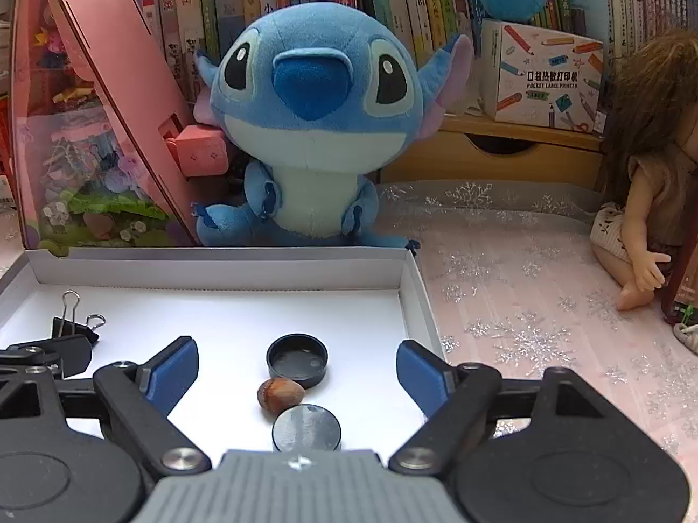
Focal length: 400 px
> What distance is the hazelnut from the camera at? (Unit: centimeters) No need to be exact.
Looks like 19cm.
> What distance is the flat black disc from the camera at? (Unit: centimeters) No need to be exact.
Looks like 18cm.
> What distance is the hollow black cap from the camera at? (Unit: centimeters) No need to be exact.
Looks like 22cm.
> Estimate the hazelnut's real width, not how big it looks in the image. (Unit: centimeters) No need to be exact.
That'd be about 2cm.
